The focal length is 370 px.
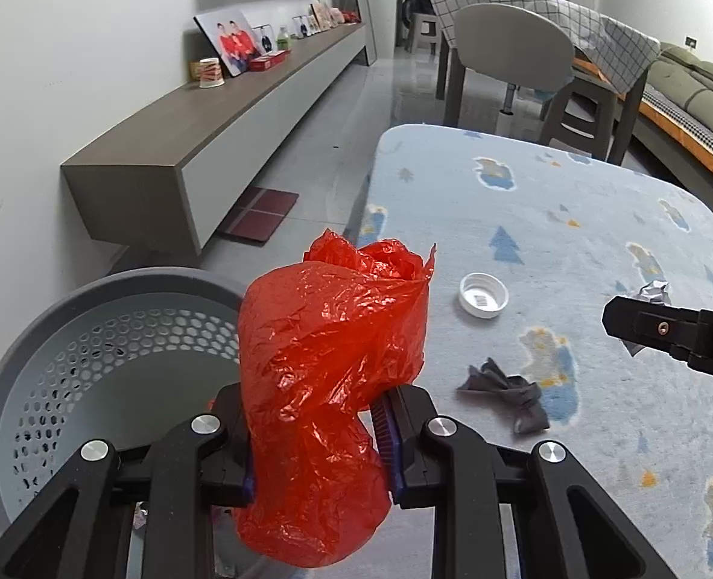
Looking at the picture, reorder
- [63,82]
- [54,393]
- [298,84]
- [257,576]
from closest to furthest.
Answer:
[257,576] → [54,393] → [63,82] → [298,84]

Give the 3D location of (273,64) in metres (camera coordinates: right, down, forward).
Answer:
(-0.265, -0.744, 1.046)

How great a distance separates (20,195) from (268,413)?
0.745 meters

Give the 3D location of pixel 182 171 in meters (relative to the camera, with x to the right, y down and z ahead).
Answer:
(-0.293, -0.198, 0.555)

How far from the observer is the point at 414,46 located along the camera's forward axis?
326.8cm

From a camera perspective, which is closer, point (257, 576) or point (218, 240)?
point (257, 576)

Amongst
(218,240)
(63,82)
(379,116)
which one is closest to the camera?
(63,82)

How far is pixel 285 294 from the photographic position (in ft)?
0.298

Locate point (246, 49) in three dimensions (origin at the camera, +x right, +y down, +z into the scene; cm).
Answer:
(-35.4, -79.6, 100.6)

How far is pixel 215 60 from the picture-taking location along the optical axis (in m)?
0.839

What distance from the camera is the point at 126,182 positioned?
567 mm

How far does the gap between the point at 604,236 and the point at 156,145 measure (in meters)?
0.747

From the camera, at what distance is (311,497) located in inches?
3.12

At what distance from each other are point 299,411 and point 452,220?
0.323 meters

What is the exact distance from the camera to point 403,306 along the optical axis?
0.313ft

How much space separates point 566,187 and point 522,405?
0.363m

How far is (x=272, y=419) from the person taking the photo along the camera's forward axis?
77mm

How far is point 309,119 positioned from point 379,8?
76.40 inches

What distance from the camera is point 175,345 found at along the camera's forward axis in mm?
307

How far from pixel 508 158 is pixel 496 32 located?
59.8cm

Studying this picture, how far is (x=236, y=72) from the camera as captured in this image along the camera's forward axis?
0.945 metres

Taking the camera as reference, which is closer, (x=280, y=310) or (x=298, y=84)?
(x=280, y=310)

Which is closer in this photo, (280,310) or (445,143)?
(280,310)
